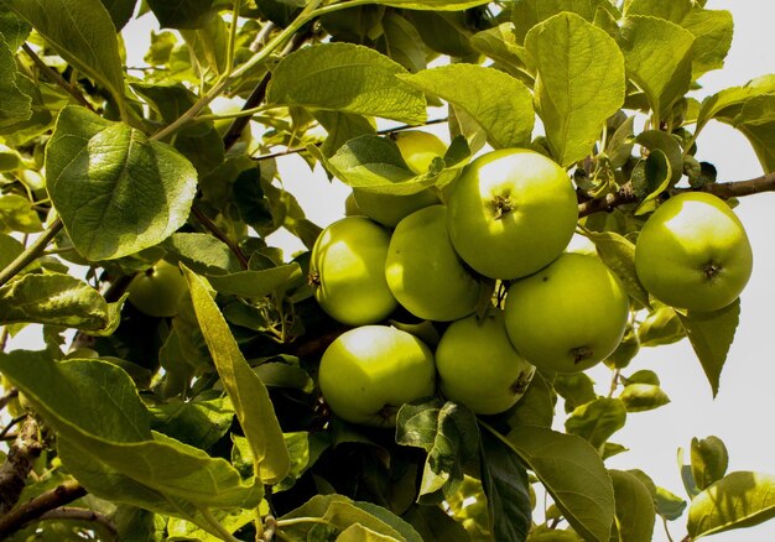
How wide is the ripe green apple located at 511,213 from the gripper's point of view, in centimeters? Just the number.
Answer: 6.9
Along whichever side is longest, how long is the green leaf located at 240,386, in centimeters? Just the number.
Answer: 10.9
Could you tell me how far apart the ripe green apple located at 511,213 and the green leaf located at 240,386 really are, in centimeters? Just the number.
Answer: 18.4
